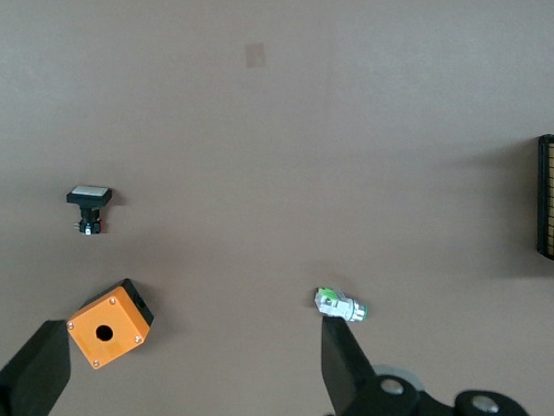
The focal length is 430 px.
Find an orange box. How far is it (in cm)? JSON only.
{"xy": [112, 324], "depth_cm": 53.2}
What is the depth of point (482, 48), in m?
0.536
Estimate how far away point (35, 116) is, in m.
0.570
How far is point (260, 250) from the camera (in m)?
0.578
